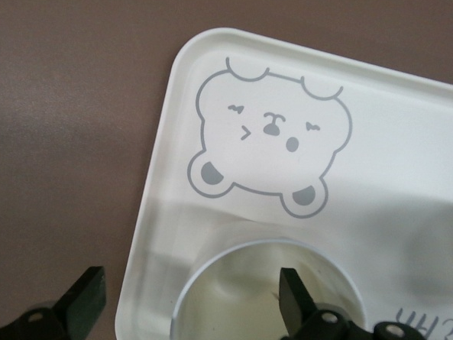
Q: What's the distance between the gripper's fingertips and the bear drawing seen at (270, 143)?
A. 2.7 centimetres
B. 6.4 centimetres
C. 9.9 centimetres
D. 4.2 centimetres
A: C
